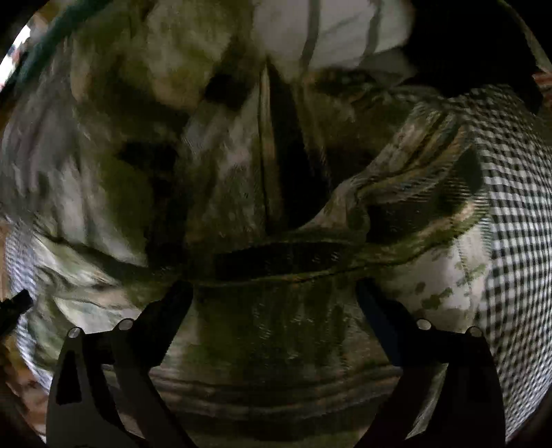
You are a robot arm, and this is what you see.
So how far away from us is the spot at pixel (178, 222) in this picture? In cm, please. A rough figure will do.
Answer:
17 cm.
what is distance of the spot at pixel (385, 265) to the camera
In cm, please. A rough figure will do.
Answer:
13 cm.
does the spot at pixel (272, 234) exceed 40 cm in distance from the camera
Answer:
No.
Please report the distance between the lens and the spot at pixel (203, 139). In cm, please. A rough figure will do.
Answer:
16 cm.
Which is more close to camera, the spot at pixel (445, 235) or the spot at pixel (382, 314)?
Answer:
The spot at pixel (382, 314).
